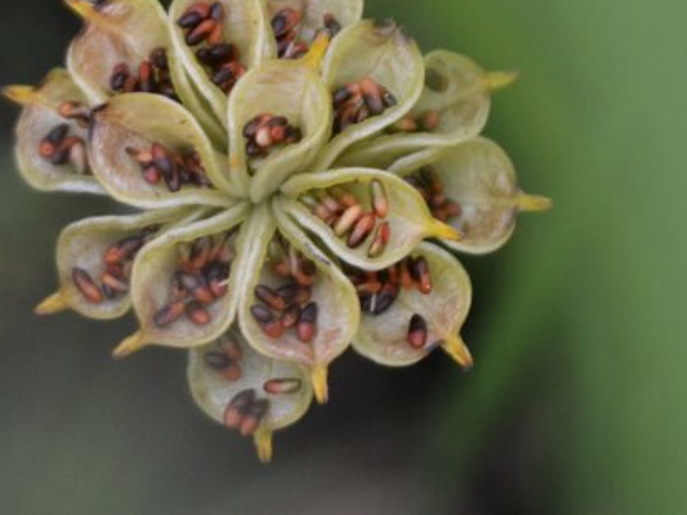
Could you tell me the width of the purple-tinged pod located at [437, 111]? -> 0.5 cm
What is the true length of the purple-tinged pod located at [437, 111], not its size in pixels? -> 1.1 cm
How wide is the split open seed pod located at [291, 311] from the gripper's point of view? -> 0.6 cm
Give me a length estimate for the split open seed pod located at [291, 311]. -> 1.1 cm
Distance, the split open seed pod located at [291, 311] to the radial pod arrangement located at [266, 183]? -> 0.7 cm
